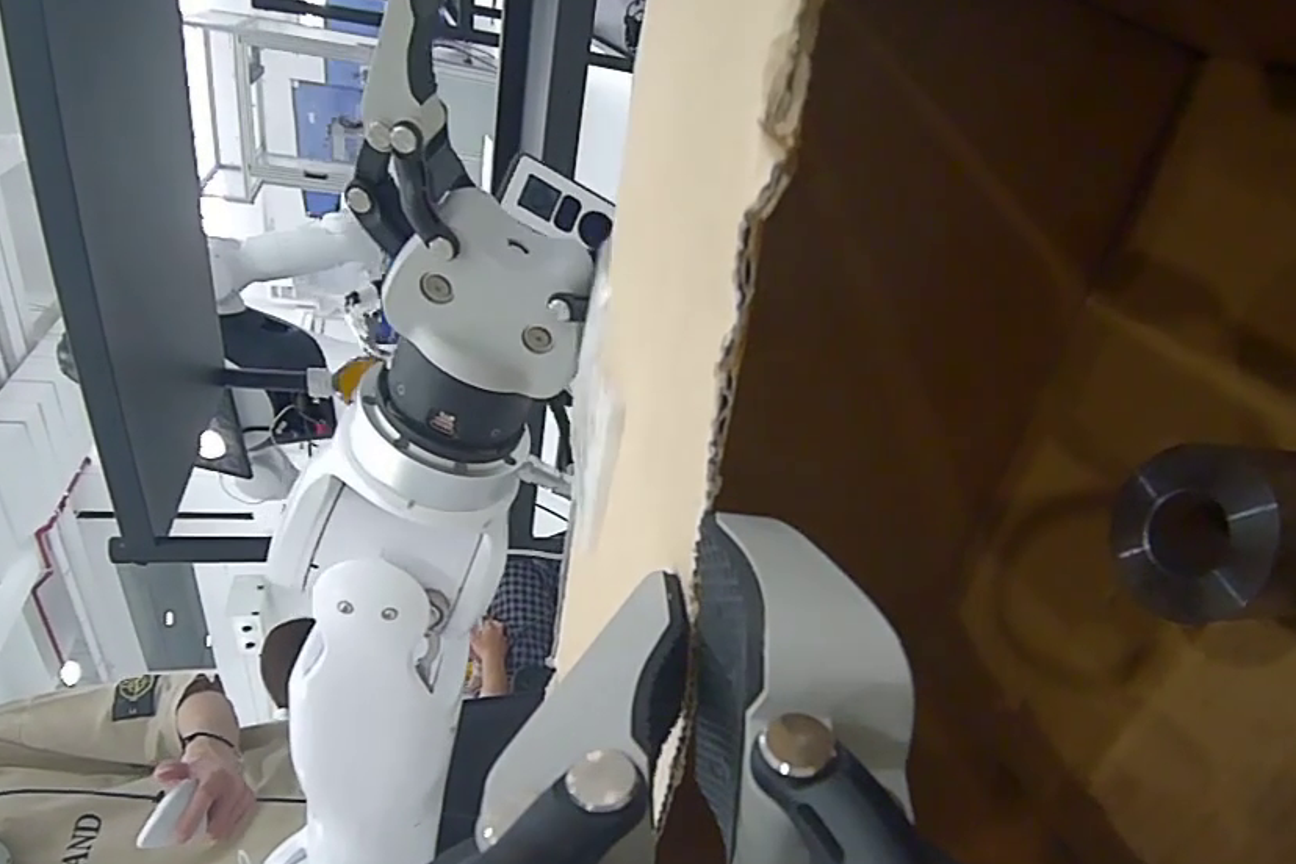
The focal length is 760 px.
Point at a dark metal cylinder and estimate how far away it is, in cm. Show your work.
Location: (1256, 536)
Edge pixels: (1254, 621), (1265, 447)
Span in the image = sqrt((1265 - 1254)^2 + (621 - 447)^2) = 174 px
True span: about 3.6 cm
Distance from the camera = focal length * true span / span in the image = 760 * 3.6 / 174 = 15.7 cm
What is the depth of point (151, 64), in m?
0.591
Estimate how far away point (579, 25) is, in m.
0.462
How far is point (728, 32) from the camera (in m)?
0.103
